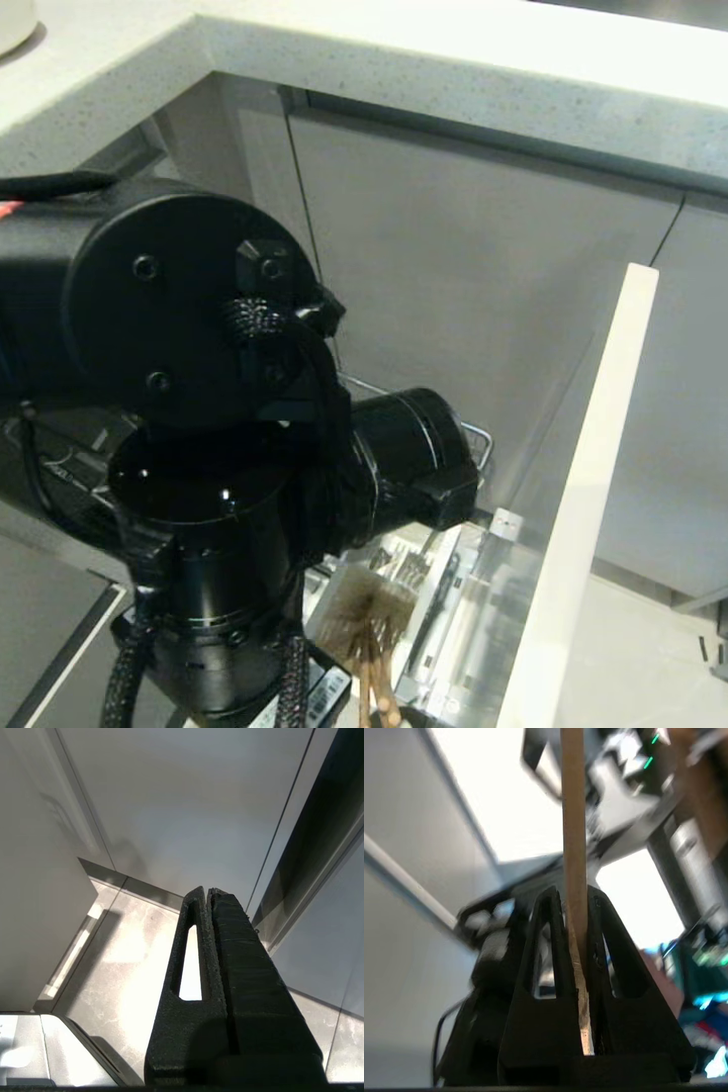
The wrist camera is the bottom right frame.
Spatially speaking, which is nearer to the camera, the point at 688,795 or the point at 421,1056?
the point at 688,795

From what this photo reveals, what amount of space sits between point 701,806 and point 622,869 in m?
0.091

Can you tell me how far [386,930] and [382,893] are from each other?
53 millimetres

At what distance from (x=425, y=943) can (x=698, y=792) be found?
17.87 inches

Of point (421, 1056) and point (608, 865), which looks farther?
point (421, 1056)

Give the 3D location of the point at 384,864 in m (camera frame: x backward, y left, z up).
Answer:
(-0.479, 0.237, 0.066)

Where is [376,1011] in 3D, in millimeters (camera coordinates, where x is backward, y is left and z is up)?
(-392, 205, -122)

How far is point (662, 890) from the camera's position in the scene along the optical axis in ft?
1.145

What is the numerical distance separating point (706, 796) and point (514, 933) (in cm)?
24.9

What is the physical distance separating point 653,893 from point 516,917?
0.164 m

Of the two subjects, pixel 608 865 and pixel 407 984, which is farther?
pixel 407 984

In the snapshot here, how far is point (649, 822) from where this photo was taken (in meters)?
0.320

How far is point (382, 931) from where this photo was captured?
1.435 feet

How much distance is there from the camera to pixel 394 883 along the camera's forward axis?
49.2 centimetres

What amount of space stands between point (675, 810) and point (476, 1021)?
0.292 meters

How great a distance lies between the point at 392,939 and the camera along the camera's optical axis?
45.7cm

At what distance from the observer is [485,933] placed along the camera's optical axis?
420 mm

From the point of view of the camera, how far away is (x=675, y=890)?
347 millimetres

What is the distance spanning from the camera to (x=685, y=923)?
1.228 ft

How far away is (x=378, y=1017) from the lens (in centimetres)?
39.4

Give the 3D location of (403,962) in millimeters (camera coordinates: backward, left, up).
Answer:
(-469, 205, -76)
